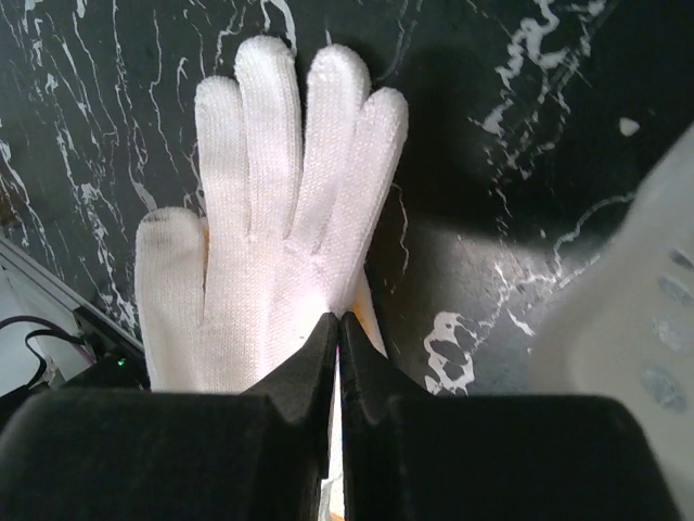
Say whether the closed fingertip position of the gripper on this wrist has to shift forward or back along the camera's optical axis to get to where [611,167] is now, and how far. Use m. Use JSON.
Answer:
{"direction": "back", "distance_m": 0.027}

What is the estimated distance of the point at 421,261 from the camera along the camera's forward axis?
0.175m

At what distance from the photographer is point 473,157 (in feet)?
0.473

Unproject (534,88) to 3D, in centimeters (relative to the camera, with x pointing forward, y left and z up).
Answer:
(12.5, -5.5, 5.2)

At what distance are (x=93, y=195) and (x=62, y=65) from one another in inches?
3.71

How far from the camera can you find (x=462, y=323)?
6.98 inches

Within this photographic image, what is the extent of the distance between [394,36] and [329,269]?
8.2 centimetres

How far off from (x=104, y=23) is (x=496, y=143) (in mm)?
219

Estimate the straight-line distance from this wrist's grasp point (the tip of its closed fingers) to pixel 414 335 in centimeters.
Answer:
5.9

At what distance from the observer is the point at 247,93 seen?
0.537 feet

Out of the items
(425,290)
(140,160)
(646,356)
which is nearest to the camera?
(646,356)

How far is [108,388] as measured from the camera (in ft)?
1.286

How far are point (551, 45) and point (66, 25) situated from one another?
26.8 centimetres

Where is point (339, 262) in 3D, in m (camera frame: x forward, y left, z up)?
(0.150, 0.003, 0.001)

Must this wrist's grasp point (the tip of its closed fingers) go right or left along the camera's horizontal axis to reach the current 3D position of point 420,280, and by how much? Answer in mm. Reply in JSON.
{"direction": "right", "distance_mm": 33}

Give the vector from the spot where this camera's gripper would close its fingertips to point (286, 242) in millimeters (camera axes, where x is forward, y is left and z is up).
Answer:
(22, 22, 29)

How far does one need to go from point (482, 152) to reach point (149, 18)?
176 millimetres

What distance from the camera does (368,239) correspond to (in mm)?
147

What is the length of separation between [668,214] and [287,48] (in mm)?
141

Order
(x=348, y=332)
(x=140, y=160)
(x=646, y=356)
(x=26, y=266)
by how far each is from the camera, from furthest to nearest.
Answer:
1. (x=26, y=266)
2. (x=140, y=160)
3. (x=646, y=356)
4. (x=348, y=332)

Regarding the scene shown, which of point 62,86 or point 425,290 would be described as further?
point 62,86

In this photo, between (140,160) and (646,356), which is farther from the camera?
(140,160)

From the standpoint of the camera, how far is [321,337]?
0.372 ft

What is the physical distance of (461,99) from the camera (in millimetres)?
138

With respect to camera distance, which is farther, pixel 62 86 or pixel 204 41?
pixel 62 86

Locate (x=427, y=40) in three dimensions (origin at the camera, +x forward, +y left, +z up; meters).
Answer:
(0.136, -0.026, 0.072)

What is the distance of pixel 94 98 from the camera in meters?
0.263
